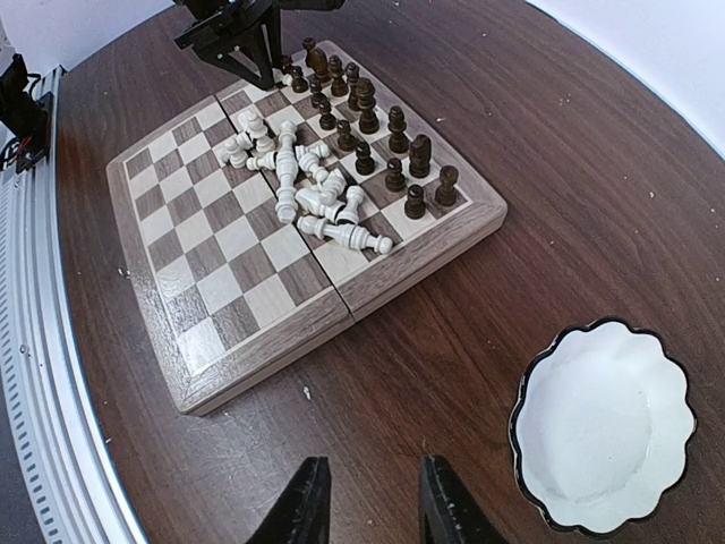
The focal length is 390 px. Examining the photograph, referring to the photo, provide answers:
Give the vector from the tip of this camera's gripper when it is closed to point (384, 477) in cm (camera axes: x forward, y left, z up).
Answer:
(13.9, -1.0, -8.4)

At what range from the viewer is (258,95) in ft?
1.157

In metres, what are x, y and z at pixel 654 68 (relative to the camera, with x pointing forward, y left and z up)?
(0.355, -0.372, 0.261)

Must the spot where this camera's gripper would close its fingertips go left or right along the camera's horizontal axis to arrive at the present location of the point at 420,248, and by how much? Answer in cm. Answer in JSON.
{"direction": "right", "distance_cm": 3.6}

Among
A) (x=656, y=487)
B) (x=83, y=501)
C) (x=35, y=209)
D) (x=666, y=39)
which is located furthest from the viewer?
(x=35, y=209)

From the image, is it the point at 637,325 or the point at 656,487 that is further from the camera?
the point at 637,325

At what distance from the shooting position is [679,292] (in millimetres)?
259

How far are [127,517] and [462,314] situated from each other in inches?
12.40

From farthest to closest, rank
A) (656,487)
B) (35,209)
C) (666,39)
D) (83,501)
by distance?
(35,209)
(666,39)
(83,501)
(656,487)

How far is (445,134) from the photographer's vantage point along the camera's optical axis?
1.121 ft

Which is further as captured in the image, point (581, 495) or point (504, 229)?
point (504, 229)

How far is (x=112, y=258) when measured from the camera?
12.60 inches

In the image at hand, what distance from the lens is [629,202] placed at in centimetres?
29.7

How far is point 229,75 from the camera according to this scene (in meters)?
0.413

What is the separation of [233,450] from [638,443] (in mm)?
293

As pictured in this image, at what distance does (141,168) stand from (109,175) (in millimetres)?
45

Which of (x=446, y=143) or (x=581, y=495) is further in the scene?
(x=446, y=143)

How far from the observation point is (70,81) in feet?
1.609

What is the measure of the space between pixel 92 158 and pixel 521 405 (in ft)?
1.716

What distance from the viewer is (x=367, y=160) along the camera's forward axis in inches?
11.35

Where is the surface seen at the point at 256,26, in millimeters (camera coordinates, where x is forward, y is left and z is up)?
(278, 96, 210)

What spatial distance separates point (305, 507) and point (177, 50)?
0.610 meters

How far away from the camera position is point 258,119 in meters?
0.282

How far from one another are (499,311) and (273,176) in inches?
8.16

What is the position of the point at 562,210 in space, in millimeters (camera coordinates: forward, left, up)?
(299, -167, 51)

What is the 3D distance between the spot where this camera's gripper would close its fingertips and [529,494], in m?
0.145

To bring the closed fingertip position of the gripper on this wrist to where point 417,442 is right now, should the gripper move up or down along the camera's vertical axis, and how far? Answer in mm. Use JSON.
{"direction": "down", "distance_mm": 61}
